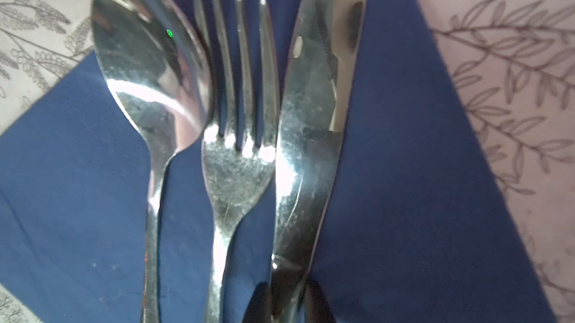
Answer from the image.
**Which side of the knife @ <329, 23> needs a block so the fork @ <237, 168> can't slide sideways into it, left or right, from the camera's view?**
left

**In a left-right mirrored copy of the photo, which side of the fork @ <237, 168> is the knife @ <329, 23> on, right or left?**
left

**Assuming grippers parked at each side edge of the image and the closer one picks things up, will the left gripper pick up the spoon @ <152, 54>?**
yes

